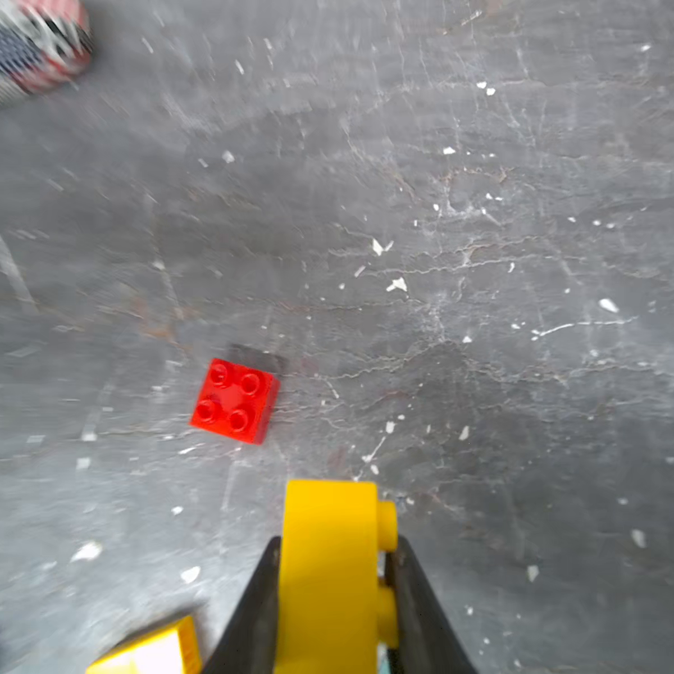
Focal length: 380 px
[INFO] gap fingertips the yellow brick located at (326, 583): 2.0 cm
